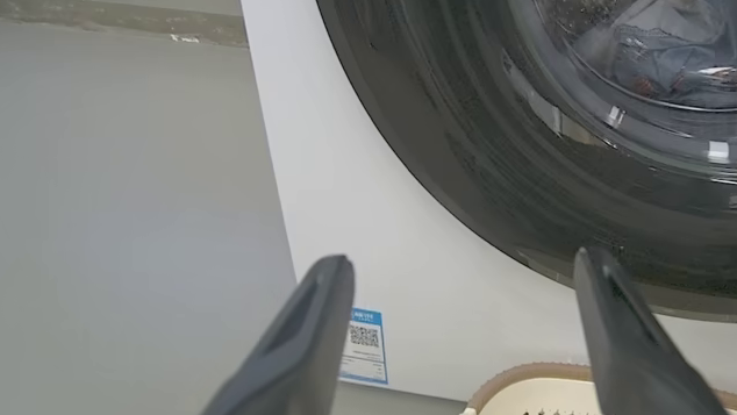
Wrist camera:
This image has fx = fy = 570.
> does the spot at pixel (313, 212) sit closer to the lens than the spot at pixel (728, 227) does
(yes/no)
No
> Give me the depth of the spot at pixel (694, 273). Round it.
About 31 centimetres
> what depth is the spot at pixel (433, 22) at
Round it.
About 29 centimetres
> Find how much deeper the spot at pixel (59, 120) is than the spot at pixel (508, 186) in this image. Round it.
About 57 centimetres
> Where along the depth axis is the spot at pixel (16, 330), counting from the camera? Round it.
About 63 centimetres
